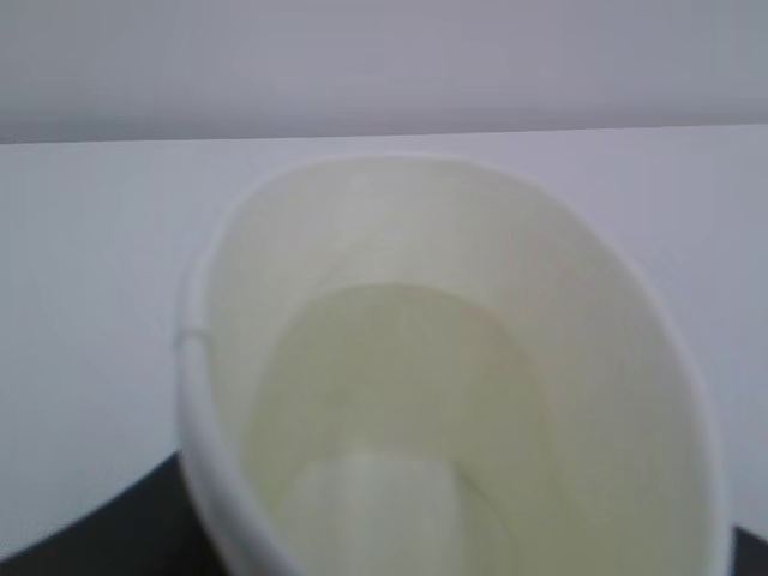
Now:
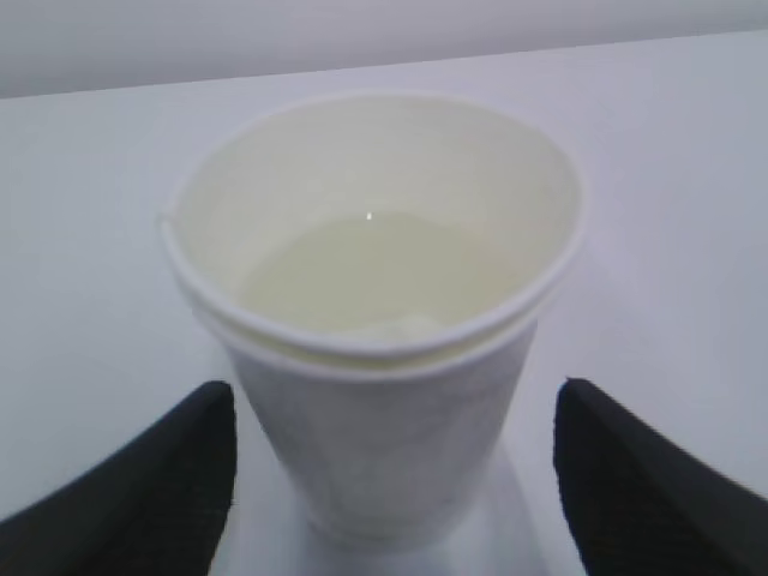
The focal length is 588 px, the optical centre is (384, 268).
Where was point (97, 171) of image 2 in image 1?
[49, 222]
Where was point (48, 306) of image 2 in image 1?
out of view
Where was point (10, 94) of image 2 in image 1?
out of view
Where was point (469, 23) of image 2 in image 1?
[408, 104]
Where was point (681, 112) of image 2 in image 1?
[572, 202]
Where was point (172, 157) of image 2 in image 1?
[118, 214]
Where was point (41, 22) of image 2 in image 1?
[18, 78]
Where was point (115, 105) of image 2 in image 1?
[77, 159]
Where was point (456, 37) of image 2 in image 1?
[396, 115]
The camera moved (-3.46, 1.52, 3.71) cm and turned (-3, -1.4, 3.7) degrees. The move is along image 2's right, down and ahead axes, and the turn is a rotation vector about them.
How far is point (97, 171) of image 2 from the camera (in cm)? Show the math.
In image 1: (49, 222)
Lens distortion: small
With the camera's turn undone = (49, 222) rotated by (3, 1.4, -3.7) degrees = (63, 213)
Shift in y = 213 − 171 = 42 px
Pixels from centre = 213 − 268 = -55 px
Depth = (focal length × move down − pixels from centre × move ahead) / shift = (588 × 1.52 − (-55) × 3.71) / 42 = (893.76 − (-204.05)) / 42 = 1097.81 / 42 = 26.1 cm
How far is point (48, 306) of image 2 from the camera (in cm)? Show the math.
In image 1: out of view, so can't triangulate
Depth by eye ≈ 19.8 cm
